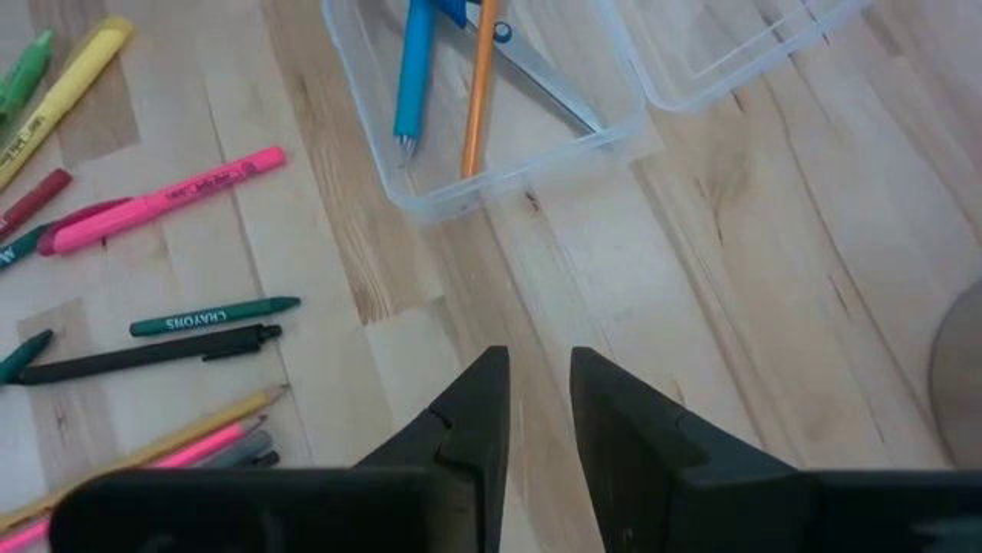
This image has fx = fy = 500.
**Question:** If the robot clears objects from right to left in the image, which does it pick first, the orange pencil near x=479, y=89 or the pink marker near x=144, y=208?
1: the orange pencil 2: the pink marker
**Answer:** 1: the orange pencil

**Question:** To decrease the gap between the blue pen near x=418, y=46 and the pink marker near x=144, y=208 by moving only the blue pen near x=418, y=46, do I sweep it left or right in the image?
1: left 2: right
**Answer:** 1: left

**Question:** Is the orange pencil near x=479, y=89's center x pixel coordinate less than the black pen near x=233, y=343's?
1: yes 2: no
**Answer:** 2: no

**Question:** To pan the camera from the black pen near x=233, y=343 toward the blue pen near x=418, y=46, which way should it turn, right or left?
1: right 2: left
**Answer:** 1: right

